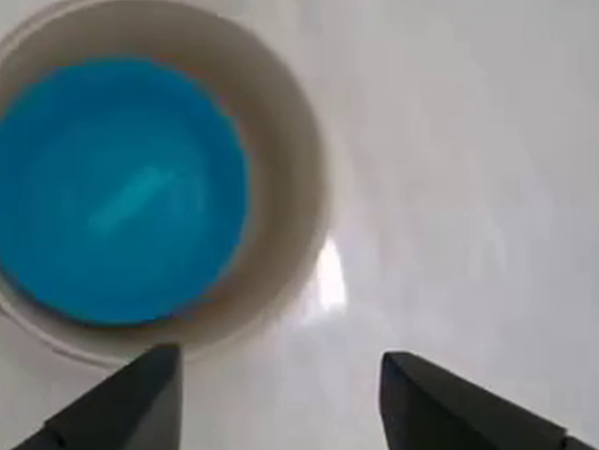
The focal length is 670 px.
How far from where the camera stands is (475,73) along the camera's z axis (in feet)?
1.505

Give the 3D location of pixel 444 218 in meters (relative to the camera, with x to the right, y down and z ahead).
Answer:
(0.089, -0.003, 0.436)

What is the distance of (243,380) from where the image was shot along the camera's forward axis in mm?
395

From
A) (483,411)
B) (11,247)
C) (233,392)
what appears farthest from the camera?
(233,392)

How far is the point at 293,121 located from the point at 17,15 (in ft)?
0.687

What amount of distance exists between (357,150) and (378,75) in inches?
2.06

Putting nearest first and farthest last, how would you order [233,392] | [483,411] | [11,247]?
[483,411], [11,247], [233,392]

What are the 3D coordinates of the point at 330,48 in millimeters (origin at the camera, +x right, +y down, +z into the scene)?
(18, -113, 445)

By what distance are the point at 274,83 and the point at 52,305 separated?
0.489 ft

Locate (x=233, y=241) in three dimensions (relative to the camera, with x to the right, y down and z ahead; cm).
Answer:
(-3.1, 0.8, 30.5)

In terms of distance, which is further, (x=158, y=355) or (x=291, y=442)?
(x=291, y=442)

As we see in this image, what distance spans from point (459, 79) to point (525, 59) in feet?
0.158

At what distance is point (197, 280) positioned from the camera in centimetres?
30.1

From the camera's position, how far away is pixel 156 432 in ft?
0.270

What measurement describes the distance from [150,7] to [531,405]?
31.8cm

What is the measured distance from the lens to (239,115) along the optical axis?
339 mm

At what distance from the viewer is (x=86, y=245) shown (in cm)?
29.6

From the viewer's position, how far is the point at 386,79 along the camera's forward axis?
0.447 metres

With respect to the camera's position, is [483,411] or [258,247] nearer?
[483,411]

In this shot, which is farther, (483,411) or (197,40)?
(197,40)

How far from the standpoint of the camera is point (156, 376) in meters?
0.088

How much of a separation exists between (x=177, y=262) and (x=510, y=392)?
235mm

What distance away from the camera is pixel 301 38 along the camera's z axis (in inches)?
17.43
